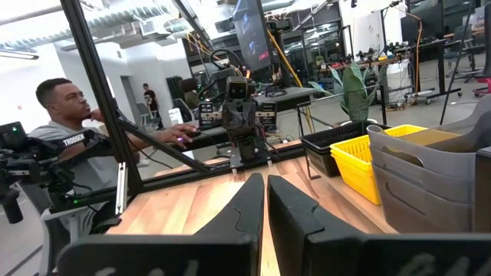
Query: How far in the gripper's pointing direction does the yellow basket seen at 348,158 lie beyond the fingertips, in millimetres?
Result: 259 mm more.
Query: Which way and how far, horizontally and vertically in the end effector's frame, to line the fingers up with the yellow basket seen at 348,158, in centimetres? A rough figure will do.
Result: Shift 15 cm to the right and 11 cm down.
